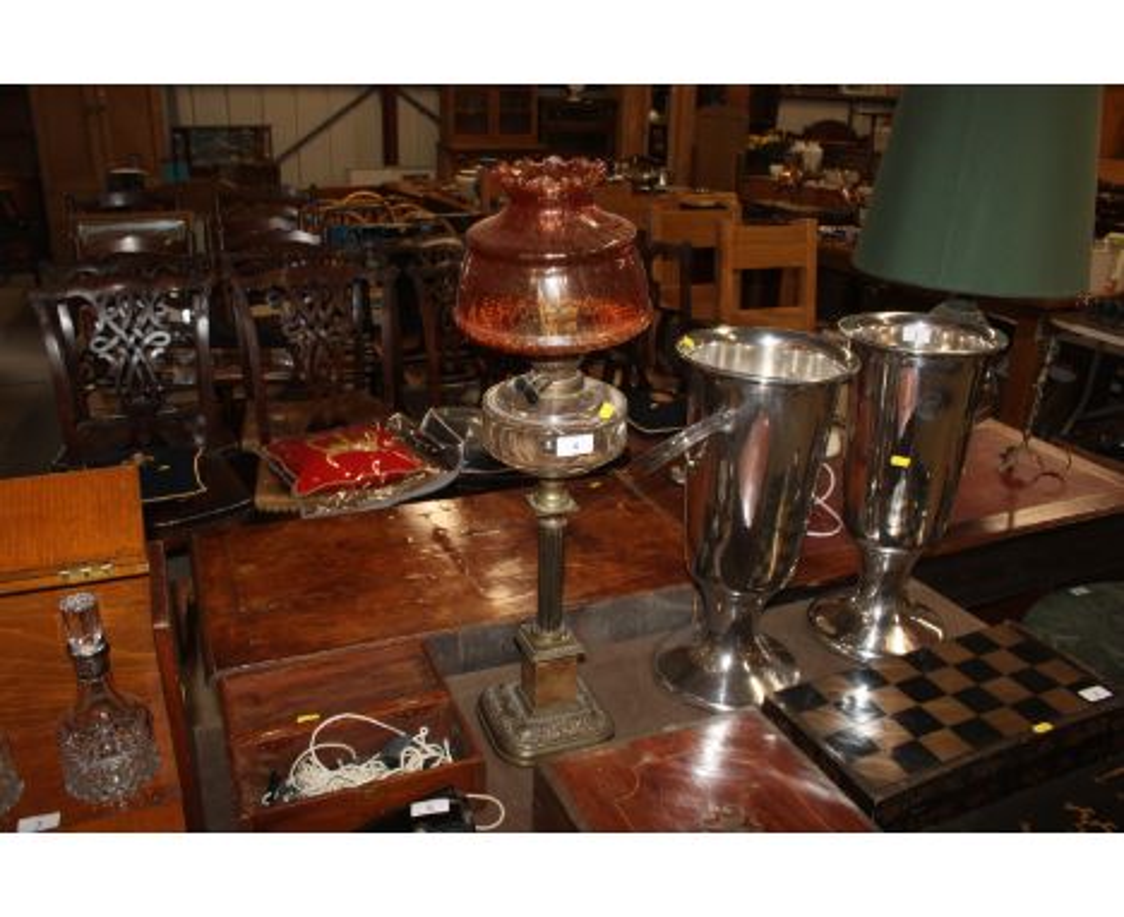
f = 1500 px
Prompt: If I drew a straight line from the wooden box at x=692, y=783 to the red velvet cushion at x=344, y=459, how long would it be?
Response: 113 centimetres.

Prompt: Range to the wooden box at x=692, y=783?
Response: 167 centimetres.

Prompt: What's the range from the camera to the red velvet cushion?
Response: 261 centimetres.

Prompt: Give me the range from the camera to the silver trophy cup at x=748, y=500.
Response: 189 centimetres.

Prompt: What's the depth of the oil lamp in this frame?
Response: 175 centimetres.

Prompt: If I'm looking through this camera, how far away is pixel x=313, y=714?
Response: 187 centimetres.

Prompt: Is pixel x=99, y=699 less than 90 centimetres from the camera? Answer yes or no.
Response: No.

